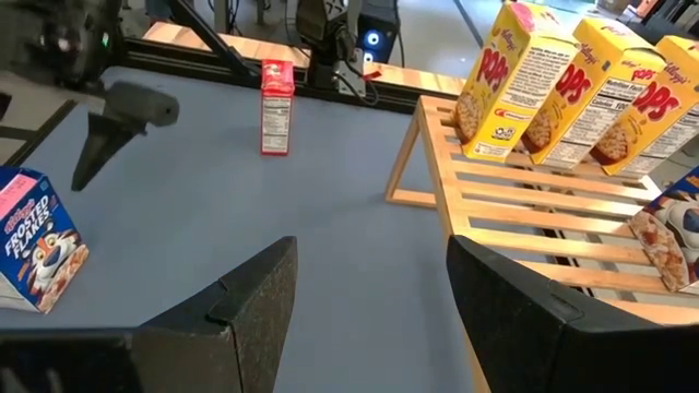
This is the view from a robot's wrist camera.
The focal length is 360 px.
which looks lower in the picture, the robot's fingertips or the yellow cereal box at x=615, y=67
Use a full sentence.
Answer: In the picture, the robot's fingertips appear lower than the yellow cereal box at x=615, y=67.
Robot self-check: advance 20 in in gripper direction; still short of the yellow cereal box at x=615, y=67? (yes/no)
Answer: No
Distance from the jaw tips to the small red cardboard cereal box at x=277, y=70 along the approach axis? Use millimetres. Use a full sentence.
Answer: To be level with the small red cardboard cereal box at x=277, y=70, the gripper must still advance 413 mm.
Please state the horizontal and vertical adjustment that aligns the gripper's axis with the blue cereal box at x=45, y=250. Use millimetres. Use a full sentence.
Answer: Aligning the claw with the blue cereal box at x=45, y=250 in gripper coordinates takes 280 mm to the left and 102 mm down.
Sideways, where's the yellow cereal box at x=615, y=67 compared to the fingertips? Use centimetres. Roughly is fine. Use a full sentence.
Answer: Lining my fingers up with the yellow cereal box at x=615, y=67 takes a sideways move of 20 cm to the right.
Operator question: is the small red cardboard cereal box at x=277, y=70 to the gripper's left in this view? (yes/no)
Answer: Yes
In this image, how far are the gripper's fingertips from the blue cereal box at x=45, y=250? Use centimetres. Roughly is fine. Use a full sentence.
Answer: The separation between the fingertips and the blue cereal box at x=45, y=250 measures 35 cm.
